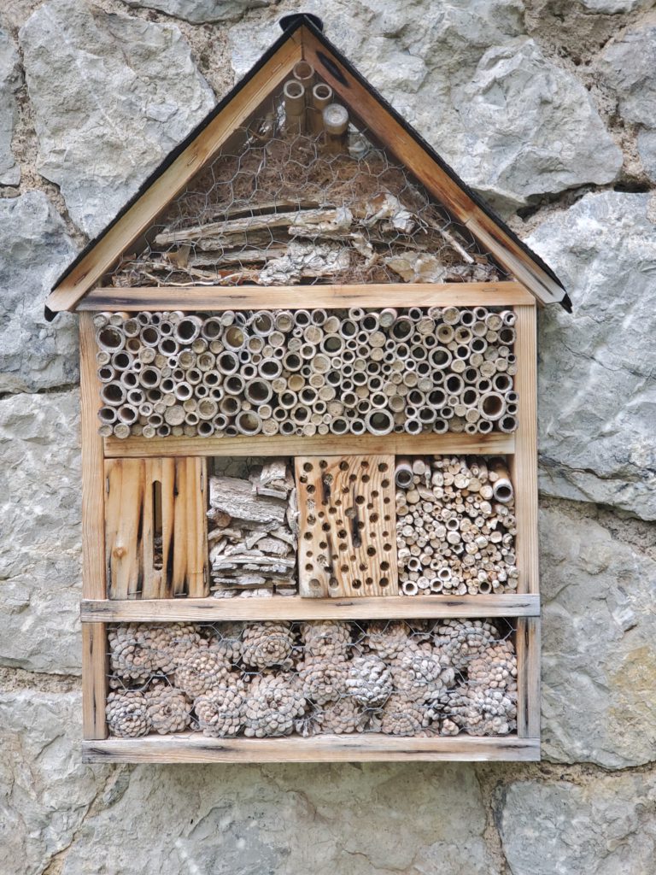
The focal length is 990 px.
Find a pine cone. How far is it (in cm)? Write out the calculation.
Position in the image: (422, 672)
Endpoints: (392, 670), (453, 677)
Size in the image = √((453 − 392)² + (677 − 670)²) = 61 px
True size ≈ 5.7 cm
Distance from the camera = focal length × true size ÷ size in the image = 990 × 5.7 ÷ 61 = 92.5 cm
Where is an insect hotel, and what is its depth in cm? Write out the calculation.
Position in the image: (308, 440)
Endpoints: (303, 14), (308, 755)
Size in the image = √((308 − 303)² + (755 − 14)²) = 741 px
True size ≈ 67.6 cm
Distance from the camera = focal length × true size ÷ size in the image = 990 × 67.6 ÷ 741 = 90.3 cm
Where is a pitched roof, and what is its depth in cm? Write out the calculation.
Position in the image: (368, 109)
Endpoints: (145, 179), (451, 171)
Size in the image = √((451 − 145)² + (179 − 171)²) = 306 px
True size ≈ 27.1 cm
Distance from the camera = focal length × true size ÷ size in the image = 990 × 27.1 ÷ 306 = 87.7 cm
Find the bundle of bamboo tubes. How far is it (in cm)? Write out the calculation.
Position in the image: (307, 372)
Endpoints: (98, 372), (514, 369)
Size in the image = √((514 − 98)² + (372 − 369)²) = 416 px
True size ≈ 37.5 cm
Distance from the camera = focal length × true size ÷ size in the image = 990 × 37.5 ÷ 416 = 89.2 cm
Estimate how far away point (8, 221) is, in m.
0.973
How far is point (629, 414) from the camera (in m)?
0.962
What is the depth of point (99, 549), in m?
0.915
